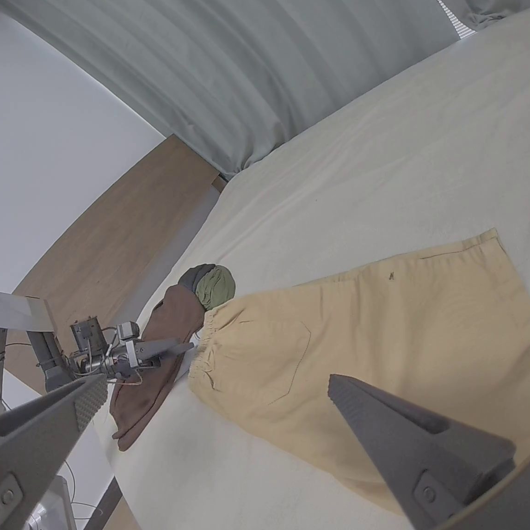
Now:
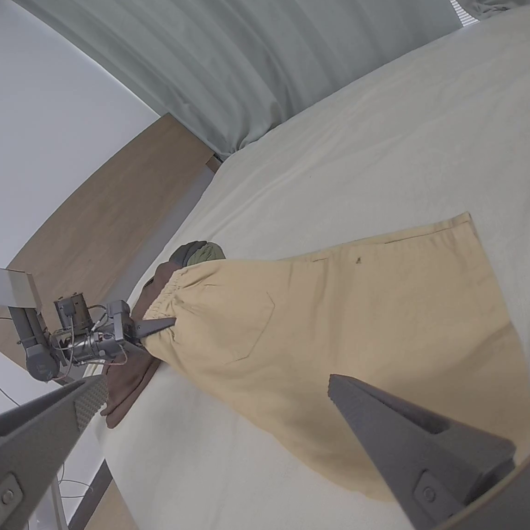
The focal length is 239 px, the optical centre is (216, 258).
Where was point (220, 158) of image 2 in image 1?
[226, 178]
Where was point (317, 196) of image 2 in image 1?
[325, 220]
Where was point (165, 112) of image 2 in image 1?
[170, 133]
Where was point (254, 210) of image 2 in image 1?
[262, 233]
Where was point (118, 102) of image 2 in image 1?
[124, 124]
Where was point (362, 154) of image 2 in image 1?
[367, 176]
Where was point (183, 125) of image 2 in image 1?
[189, 146]
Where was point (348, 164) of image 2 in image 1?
[354, 187]
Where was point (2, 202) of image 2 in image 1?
[11, 224]
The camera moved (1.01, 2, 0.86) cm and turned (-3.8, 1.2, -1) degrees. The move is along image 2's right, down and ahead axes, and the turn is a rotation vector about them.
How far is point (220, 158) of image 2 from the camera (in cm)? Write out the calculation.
Same point in image 1: (226, 178)
Lens distortion: small
Without the rotation = (226, 178) rotated by (3.8, -1.2, 1) degrees = (223, 160)
Disparity in x = 223 - 220 = 3 px, too small to triangulate
Depth by eye ≈ 145.0 cm
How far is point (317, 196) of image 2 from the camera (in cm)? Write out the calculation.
Same point in image 1: (325, 220)
Lens distortion: too large to triangulate
Depth by eye ≈ 45.3 cm
